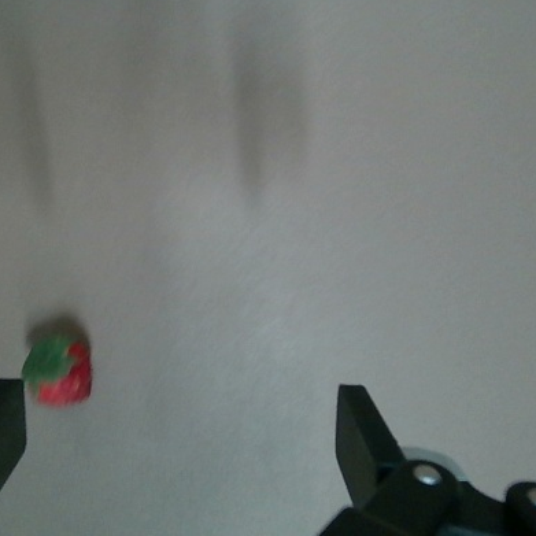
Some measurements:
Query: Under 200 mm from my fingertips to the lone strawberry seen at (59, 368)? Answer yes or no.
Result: Yes.
